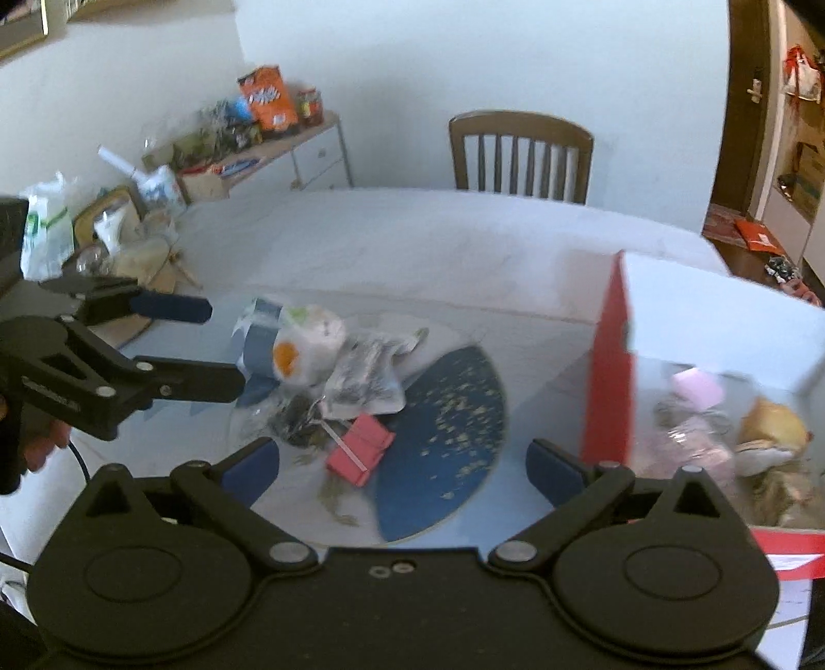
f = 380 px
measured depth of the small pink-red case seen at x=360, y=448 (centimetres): 27.8
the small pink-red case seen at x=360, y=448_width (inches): 1.4
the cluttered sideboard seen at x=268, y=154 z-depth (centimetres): 93.8
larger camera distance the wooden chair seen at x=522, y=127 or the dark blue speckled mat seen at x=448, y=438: wooden chair
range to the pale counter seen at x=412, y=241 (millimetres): 509
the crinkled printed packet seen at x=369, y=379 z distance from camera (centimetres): 32.8
